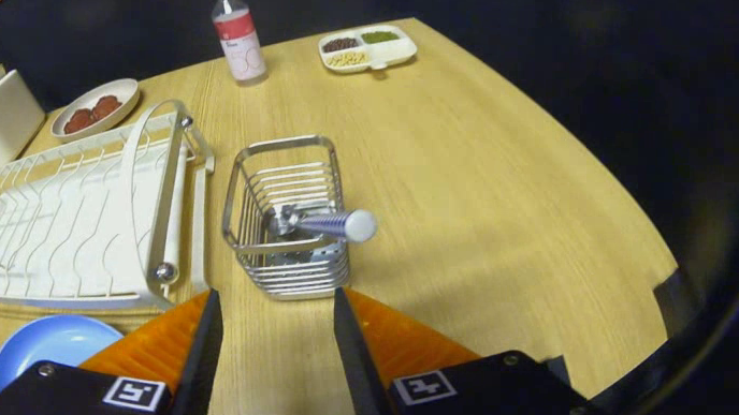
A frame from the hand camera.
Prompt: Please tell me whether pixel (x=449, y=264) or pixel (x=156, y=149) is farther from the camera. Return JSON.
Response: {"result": "pixel (x=156, y=149)"}

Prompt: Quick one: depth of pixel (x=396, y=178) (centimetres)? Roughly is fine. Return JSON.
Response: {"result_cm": 33}

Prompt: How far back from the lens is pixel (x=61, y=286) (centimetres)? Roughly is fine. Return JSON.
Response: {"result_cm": 24}

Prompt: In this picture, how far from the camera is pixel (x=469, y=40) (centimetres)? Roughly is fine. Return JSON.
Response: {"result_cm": 73}

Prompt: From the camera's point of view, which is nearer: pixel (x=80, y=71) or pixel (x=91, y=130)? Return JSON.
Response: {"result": "pixel (x=91, y=130)"}

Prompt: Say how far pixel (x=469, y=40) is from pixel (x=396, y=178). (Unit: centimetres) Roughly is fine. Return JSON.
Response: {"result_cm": 61}

